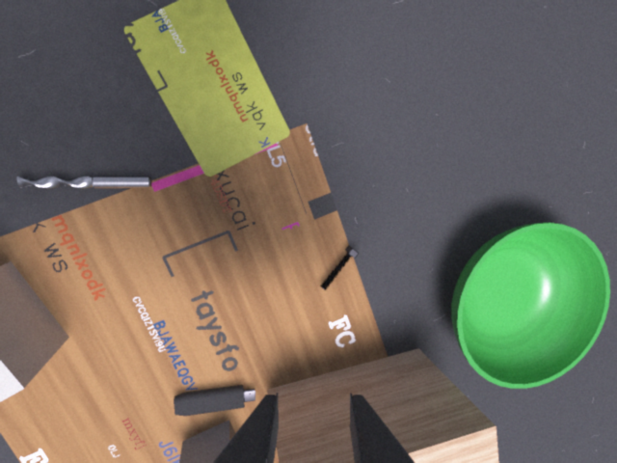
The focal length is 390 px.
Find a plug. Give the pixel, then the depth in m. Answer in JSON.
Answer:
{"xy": [212, 400], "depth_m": 0.240}

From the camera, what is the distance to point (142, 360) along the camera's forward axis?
0.770ft

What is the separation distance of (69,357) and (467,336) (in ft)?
0.80

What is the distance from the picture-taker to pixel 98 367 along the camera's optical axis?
230 mm

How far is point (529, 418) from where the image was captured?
30.2cm

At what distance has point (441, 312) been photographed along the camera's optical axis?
269 millimetres

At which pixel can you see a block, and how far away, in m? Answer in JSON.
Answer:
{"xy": [400, 403], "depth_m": 0.220}

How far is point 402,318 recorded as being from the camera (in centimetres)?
26.5

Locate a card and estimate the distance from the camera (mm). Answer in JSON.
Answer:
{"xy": [208, 81], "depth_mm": 213}

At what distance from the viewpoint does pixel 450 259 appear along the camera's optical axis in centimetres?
26.4

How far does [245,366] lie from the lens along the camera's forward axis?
248mm

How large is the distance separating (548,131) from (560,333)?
0.448 feet

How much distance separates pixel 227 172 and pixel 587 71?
242mm

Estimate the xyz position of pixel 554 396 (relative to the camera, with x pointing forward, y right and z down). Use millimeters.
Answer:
(303, 189, 127)

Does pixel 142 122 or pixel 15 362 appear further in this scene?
pixel 142 122

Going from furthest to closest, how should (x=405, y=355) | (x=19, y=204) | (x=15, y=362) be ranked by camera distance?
(x=405, y=355) → (x=19, y=204) → (x=15, y=362)

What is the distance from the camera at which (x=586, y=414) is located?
31.2cm

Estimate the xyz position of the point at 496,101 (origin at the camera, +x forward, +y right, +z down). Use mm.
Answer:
(250, 119, -82)

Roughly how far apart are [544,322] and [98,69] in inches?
12.54

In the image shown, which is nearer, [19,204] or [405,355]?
[19,204]

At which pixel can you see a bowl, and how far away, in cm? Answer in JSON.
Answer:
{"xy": [530, 304], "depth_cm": 27.8}

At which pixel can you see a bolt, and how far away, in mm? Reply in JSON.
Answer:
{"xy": [339, 267], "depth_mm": 242}
